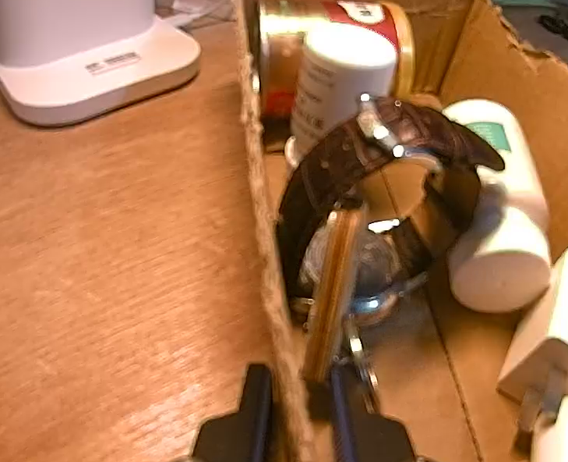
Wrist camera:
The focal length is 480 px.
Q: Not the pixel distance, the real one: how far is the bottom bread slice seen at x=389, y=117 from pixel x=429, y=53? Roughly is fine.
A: This image doesn't seem to have a bottom bread slice in it.
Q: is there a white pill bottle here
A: yes
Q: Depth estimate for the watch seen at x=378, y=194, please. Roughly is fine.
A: approx. 19 cm
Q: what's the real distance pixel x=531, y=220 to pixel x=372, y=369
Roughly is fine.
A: approx. 7 cm
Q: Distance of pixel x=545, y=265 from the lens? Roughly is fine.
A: approx. 13 cm
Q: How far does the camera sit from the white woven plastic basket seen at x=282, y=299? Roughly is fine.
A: The camera can't see the white woven plastic basket from here.
